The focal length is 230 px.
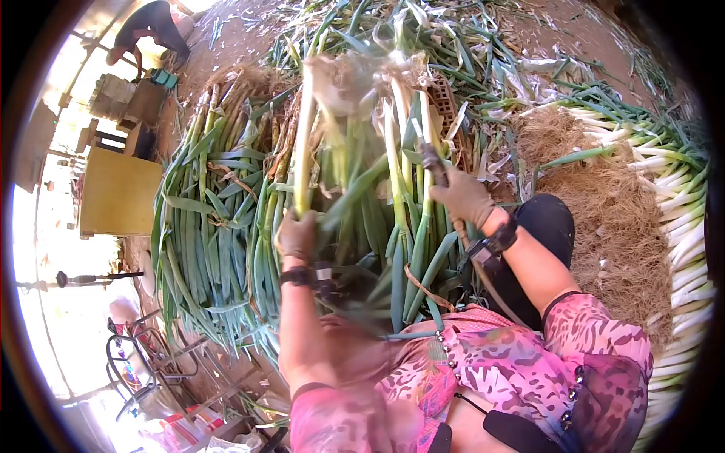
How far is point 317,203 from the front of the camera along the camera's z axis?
0.663 metres

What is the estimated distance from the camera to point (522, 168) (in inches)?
31.19

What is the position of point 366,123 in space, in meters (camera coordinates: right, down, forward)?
(-0.003, -0.297, 0.614)

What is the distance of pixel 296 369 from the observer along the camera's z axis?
1.033 ft

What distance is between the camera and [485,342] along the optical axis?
25.0 cm

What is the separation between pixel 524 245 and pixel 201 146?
0.876 m

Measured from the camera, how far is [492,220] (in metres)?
0.337

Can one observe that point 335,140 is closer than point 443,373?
No

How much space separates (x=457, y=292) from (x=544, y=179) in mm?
592

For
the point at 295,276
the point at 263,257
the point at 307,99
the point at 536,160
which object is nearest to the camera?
the point at 295,276

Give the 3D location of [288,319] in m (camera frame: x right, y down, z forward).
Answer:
(-0.138, 0.159, 0.367)

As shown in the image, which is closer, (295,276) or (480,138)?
(295,276)

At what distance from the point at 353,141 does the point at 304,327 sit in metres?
0.497

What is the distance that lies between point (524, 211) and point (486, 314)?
0.767ft

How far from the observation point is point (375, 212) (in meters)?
0.611

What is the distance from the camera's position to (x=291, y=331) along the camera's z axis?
35.6 centimetres

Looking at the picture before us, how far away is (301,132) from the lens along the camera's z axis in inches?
18.60

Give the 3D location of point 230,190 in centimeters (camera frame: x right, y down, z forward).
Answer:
(-40.3, -11.1, 59.0)

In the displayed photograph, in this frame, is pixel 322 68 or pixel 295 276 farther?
pixel 322 68

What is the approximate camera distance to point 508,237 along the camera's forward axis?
32.8 centimetres

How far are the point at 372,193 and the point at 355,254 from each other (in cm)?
17.4

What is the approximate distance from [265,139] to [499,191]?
0.897 metres

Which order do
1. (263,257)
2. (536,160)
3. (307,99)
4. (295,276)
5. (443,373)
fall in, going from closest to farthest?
(443,373) → (295,276) → (307,99) → (263,257) → (536,160)
